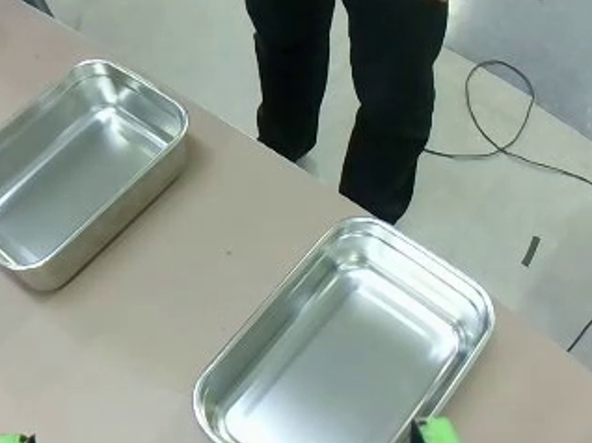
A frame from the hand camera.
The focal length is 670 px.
Operator: Farther one, pixel <473, 32> or pixel <438, 388>? Answer in a sentence.
Robot: Of pixel <473, 32> and pixel <438, 388>, the one farther from the camera is pixel <473, 32>.
Operator: Farther one, pixel <92, 207> or pixel <518, 391>? Answer in a sentence.
Robot: Of pixel <92, 207> and pixel <518, 391>, the one farther from the camera is pixel <92, 207>.
Operator: Does pixel <390, 371> sit beyond the 0.9 m mark from the camera? Yes or no?
Robot: no
Operator: How far does pixel <369, 341> lie from the point of view of this shot, in m? Answer in a sentence.
Robot: Pixel <369, 341> lies at roughly 0.474 m from the camera.
Operator: How far into the scene is pixel <462, 425>, counting from the camera, in m? Answer in a sentence.
Robot: From the viewpoint of this photo, pixel <462, 425> is 0.441 m away.
